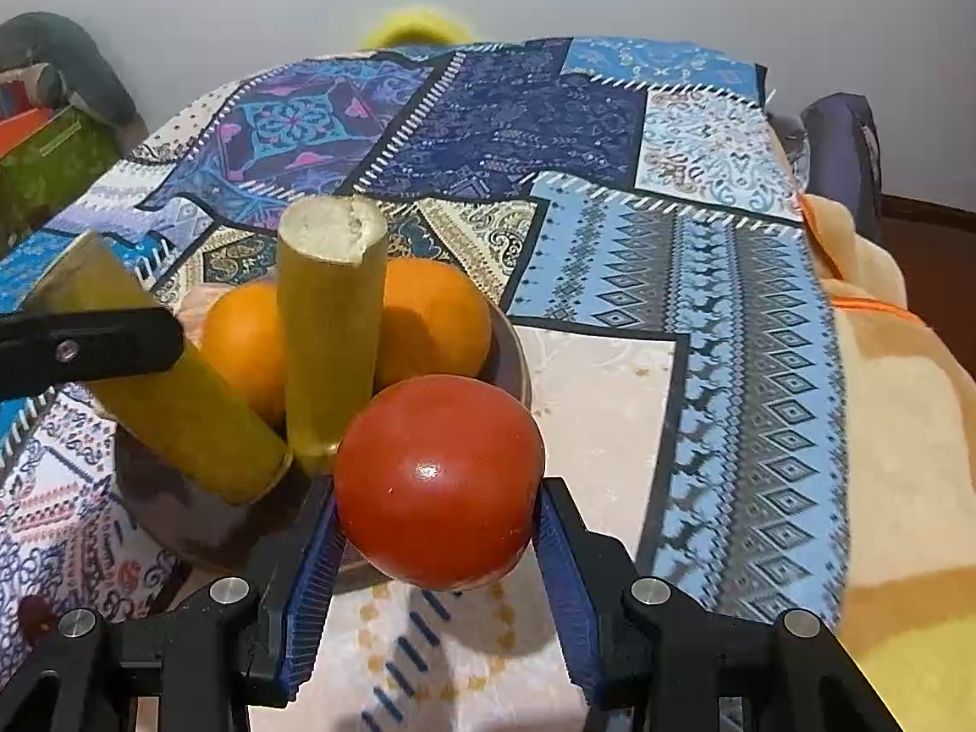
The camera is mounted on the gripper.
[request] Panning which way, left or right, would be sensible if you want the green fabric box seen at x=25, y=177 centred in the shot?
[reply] left
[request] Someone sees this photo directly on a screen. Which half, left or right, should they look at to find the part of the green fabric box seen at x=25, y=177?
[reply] left
